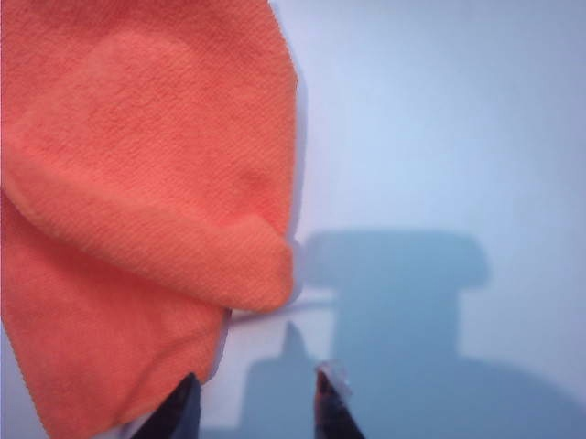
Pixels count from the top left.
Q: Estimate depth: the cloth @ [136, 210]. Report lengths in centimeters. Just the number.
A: 15.5
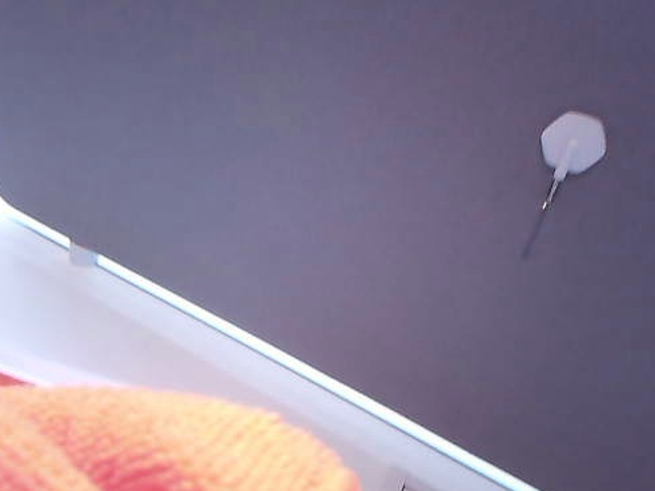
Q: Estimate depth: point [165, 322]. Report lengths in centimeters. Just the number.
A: 48.2
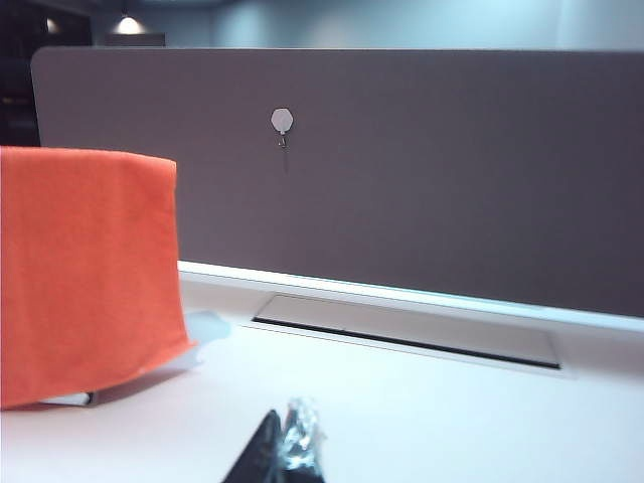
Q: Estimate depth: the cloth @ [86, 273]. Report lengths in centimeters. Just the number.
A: 41.9
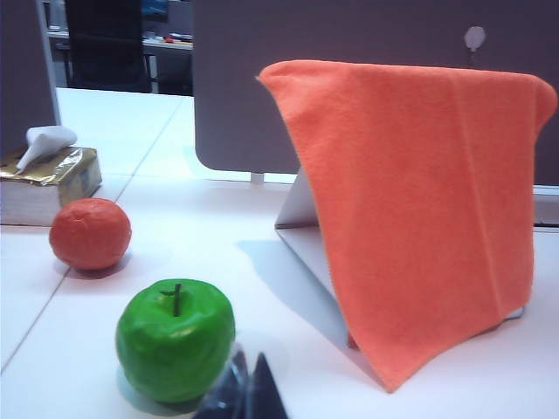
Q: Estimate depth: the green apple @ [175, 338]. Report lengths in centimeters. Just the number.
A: 24.7
